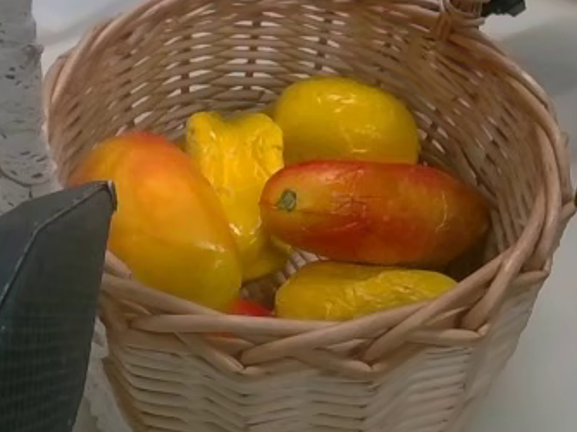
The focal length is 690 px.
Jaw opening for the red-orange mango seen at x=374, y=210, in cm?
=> 3.9 cm, roughly.
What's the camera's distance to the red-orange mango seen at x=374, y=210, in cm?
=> About 25.2 cm.
